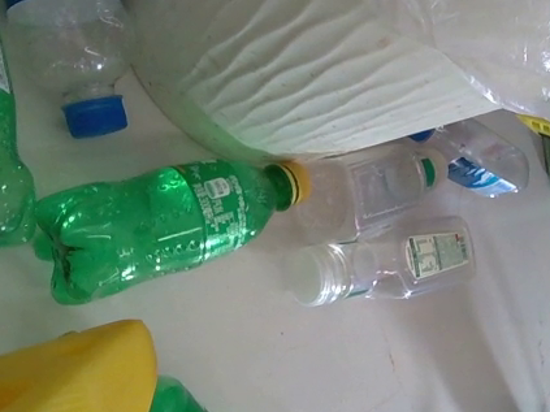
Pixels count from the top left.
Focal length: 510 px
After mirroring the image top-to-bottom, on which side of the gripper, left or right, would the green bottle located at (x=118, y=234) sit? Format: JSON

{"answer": "left"}

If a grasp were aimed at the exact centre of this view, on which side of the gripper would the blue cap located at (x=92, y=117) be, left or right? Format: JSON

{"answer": "left"}

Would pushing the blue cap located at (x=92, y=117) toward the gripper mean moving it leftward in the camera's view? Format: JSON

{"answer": "no"}

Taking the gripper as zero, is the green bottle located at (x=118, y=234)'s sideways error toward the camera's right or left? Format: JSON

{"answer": "left"}

